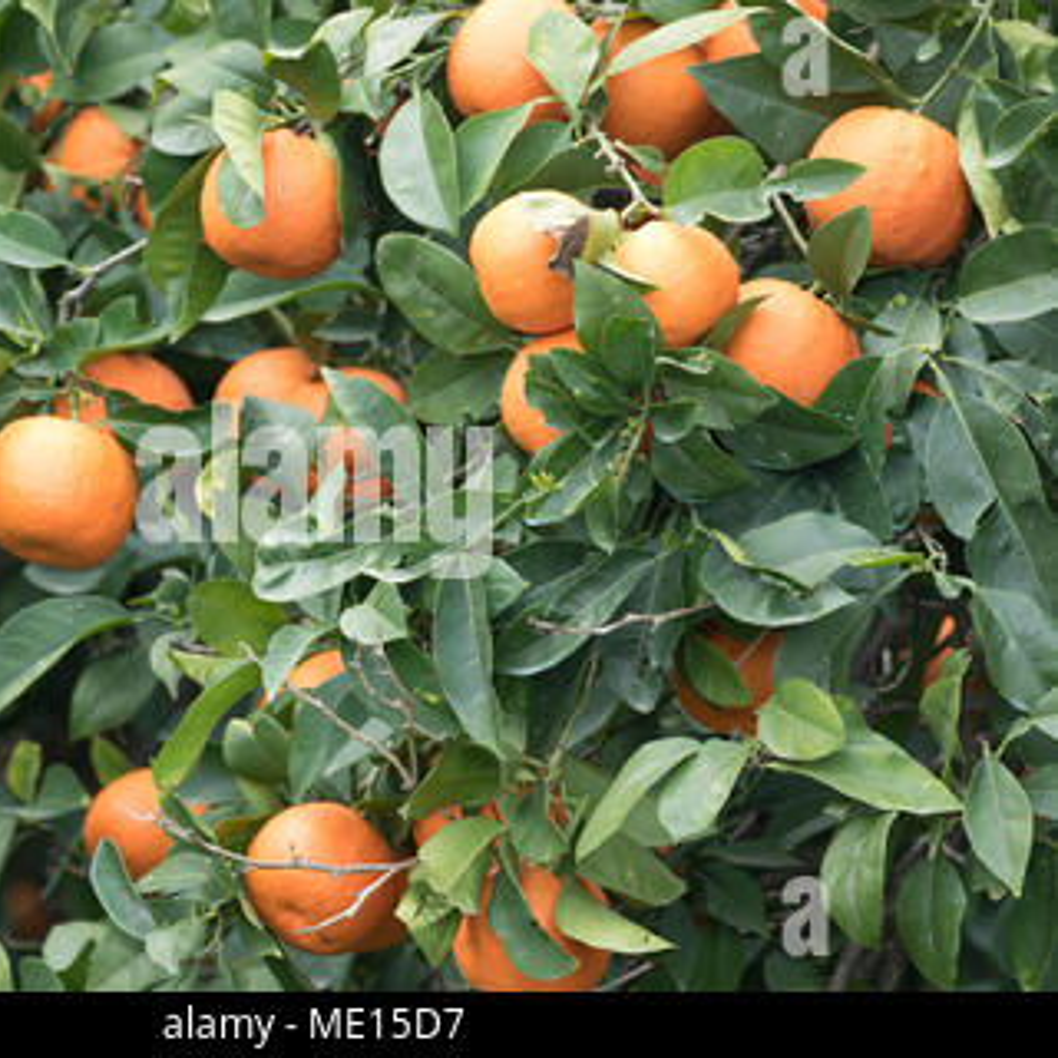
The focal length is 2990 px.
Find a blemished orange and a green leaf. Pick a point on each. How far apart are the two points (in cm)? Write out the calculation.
Blemished orange: at (897, 183), depth ~ 124.8 cm
Green leaf: at (881, 775), depth ~ 120.7 cm
Offset across the image ~ 24.4 cm
Depth offset = 124.8 - 120.7 = 4.1 cm
Distance = sqrt(offset across the image**2 + depth offset**2) = sqrt(24.4**2 + 4.1**2) = 24.7 cm
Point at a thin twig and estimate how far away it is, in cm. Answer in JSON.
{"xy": [623, 623], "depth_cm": 121.9}
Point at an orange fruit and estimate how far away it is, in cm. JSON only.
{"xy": [57, 490], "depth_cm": 135.0}
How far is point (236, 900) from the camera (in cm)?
136.2
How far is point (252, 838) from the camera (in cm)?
136.4
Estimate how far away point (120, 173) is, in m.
1.511
